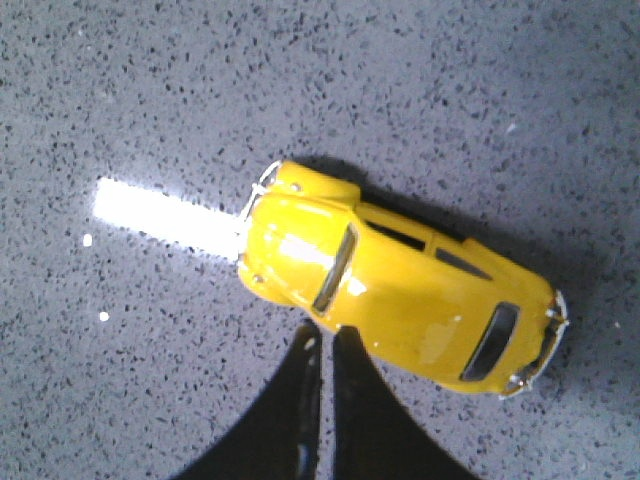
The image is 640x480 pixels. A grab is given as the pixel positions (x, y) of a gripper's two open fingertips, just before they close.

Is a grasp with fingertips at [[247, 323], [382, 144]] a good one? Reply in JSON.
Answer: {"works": true}

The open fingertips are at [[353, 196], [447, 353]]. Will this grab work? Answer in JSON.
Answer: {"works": false, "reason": "too_narrow"}

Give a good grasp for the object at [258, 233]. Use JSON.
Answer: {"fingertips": [[367, 355], [435, 189]]}

